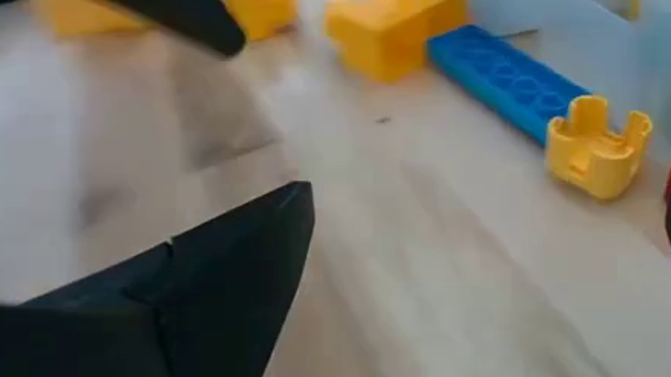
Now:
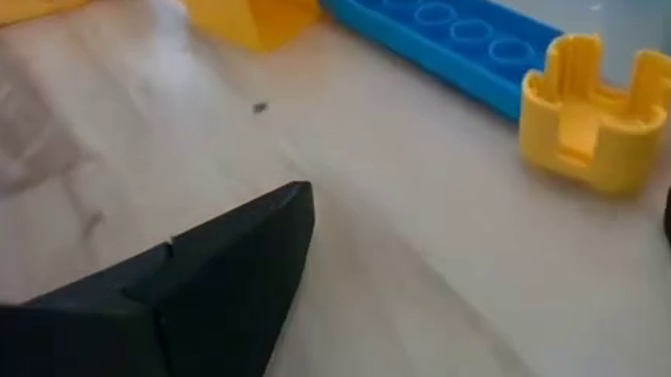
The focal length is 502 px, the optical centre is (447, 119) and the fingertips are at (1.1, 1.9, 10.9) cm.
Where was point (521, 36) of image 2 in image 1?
[560, 91]
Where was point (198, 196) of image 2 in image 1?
[345, 171]
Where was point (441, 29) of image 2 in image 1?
[507, 81]
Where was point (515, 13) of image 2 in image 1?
[558, 75]
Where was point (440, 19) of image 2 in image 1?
[506, 74]
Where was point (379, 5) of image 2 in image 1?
[467, 59]
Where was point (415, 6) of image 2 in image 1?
[491, 63]
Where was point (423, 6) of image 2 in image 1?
[496, 64]
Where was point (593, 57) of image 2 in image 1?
[602, 111]
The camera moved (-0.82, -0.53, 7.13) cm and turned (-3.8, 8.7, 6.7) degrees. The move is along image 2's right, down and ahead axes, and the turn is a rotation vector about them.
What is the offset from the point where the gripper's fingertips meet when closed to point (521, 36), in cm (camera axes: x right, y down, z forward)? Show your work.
In image 1: (560, 91)
Lens distortion: small
Corrected for the turn = (560, 91) rotated by (3.8, -8.7, -6.7) degrees = (477, 50)
Shift in x = 477 - 521 = -44 px
Pixels from centre = 477 - 447 = 30 px
Depth = (focal length · move right - pixels from centre · move ahead) / shift = (502 · (-0.82) - 30 · 7.13) / (-44) = (-411.64 - 213.9) / (-44) = -625.54 / (-44) = 14.2 cm
Right of the camera = (x - centre x) · depth / focal length = (521 - 447) · 14.2 / 502 = 2.1 cm
Down from the camera = (y - centre y) · depth / focal length = (36 - 119) · 14.2 / 502 = -2.3 cm
Offset = (right, down, depth) - fingertips = (2.1, -2.3, 14.2) - (1.1, 1.9, 10.9) = (1.0, -4.2, 3.3) cm
If I closed now, would that point be between the fingertips? no
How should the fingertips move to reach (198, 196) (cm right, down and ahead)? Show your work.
In image 1: (345, 171)
Lens distortion: small
Corrected for the turn = (345, 171) rotated by (3.8, -8.7, -6.7) degrees = (269, 156)
Shift in x = 269 - 198 = 71 px
Pixels from centre = 269 - 447 = -178 px
Depth = (focal length · move right - pixels from centre · move ahead) / shift = (502 · (-0.82) - (-178) · 7.13) / 71 = (-411.64 - (-1269.14)) / 71 = 857.5 / 71 = 12.1 cm
Right of the camera = (x - centre x) · depth / focal length = (198 - 447) · 12.1 / 502 = -6.0 cm
Down from the camera = (y - centre y) · depth / focal length = (196 - 119) · 12.1 / 502 = 1.9 cm
Offset = (right, down, depth) - fingertips = (-6.0, 1.9, 12.1) - (1.1, 1.9, 10.9) = (-7.1, 0.0, 1.2) cm
If I closed now, would that point be between the fingertips? no
